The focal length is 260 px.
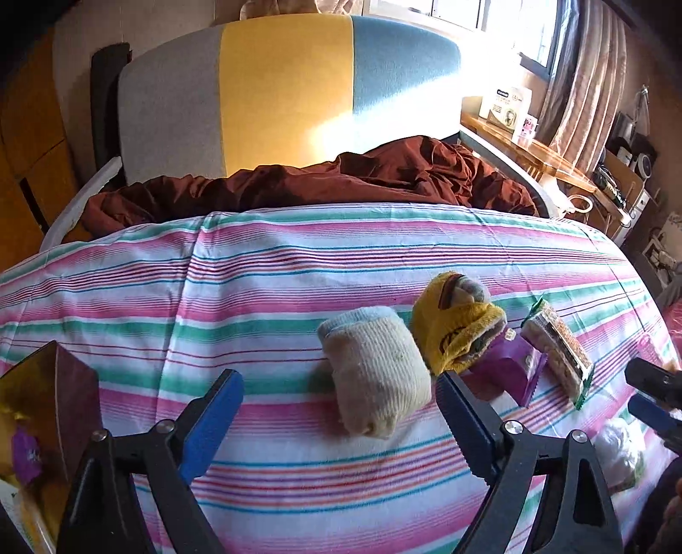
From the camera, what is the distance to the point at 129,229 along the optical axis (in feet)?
0.845

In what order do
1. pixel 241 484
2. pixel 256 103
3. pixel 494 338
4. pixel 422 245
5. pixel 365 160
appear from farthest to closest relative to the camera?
pixel 256 103 → pixel 365 160 → pixel 422 245 → pixel 494 338 → pixel 241 484

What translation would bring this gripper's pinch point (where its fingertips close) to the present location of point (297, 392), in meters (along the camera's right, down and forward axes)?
(-0.026, 0.026, 0.029)

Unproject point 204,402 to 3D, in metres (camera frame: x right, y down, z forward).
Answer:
(-0.050, 0.039, 0.083)

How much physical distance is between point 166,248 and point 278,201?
140 mm

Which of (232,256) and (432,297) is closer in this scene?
(432,297)

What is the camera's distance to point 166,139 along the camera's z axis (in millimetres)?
548

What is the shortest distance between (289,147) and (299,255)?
0.600m

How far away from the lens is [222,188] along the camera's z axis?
0.279 meters

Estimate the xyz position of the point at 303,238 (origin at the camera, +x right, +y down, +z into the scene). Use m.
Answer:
(-0.035, -0.059, 0.249)

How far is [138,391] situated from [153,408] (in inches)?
0.78

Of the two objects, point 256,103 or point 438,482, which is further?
point 256,103

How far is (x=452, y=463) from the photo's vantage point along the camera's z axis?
5.33 inches

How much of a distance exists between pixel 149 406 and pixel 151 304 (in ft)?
0.311

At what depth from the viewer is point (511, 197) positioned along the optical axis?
450 mm

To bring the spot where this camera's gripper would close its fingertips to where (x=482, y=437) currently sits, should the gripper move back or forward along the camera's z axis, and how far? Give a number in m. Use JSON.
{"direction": "back", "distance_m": 0.063}

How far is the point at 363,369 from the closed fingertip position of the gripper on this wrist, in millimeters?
13

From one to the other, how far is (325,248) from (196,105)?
2.254ft

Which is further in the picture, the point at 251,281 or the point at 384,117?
the point at 384,117

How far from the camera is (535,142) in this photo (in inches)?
32.39

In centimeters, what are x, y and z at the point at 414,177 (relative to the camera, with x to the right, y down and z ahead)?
(12.6, -20.3, 39.1)

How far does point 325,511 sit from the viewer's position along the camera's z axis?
114 millimetres

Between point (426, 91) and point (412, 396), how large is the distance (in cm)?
86.2

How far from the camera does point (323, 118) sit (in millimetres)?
616

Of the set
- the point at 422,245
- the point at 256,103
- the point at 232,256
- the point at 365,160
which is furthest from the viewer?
the point at 256,103

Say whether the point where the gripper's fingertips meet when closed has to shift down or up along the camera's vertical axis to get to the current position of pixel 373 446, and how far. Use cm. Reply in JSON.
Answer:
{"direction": "down", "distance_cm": 5.6}

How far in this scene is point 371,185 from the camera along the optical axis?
311 mm
